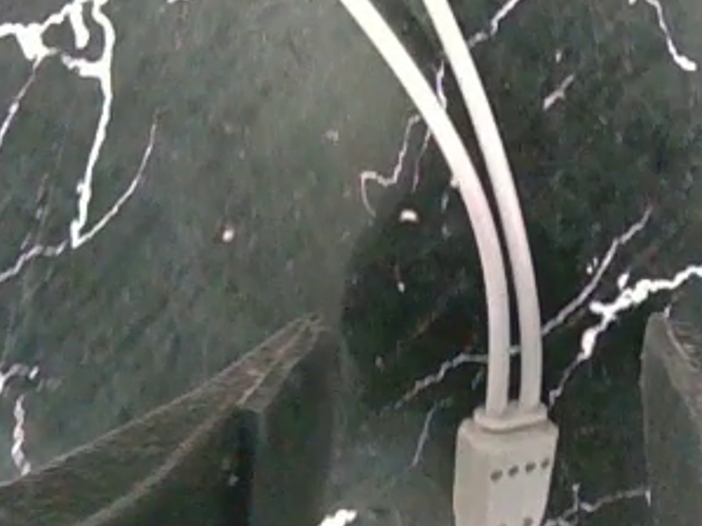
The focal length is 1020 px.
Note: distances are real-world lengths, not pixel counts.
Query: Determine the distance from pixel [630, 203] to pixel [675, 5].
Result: about 2.9 centimeters
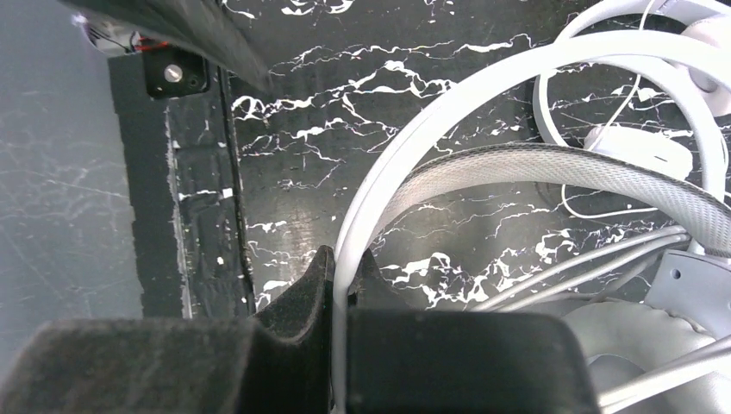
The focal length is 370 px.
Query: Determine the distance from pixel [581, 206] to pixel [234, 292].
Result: about 38.8 centimeters
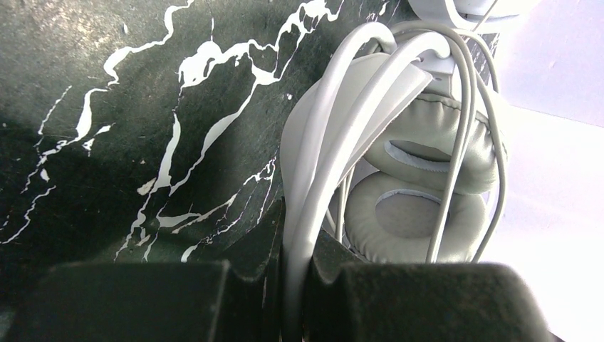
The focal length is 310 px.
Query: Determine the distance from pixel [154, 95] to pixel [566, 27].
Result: about 77.6 centimeters
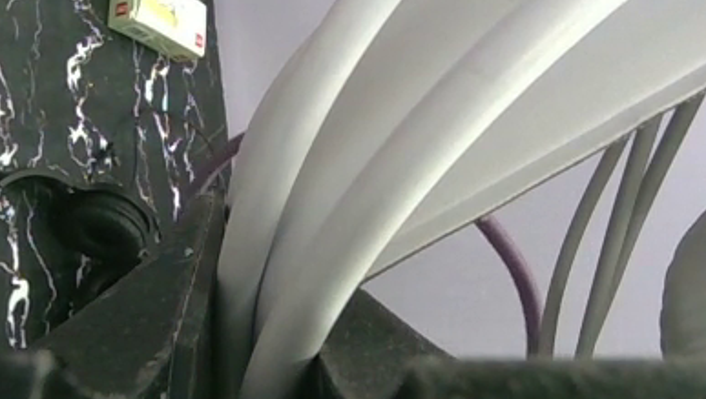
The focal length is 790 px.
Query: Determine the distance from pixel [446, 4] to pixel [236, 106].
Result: about 81.1 centimeters
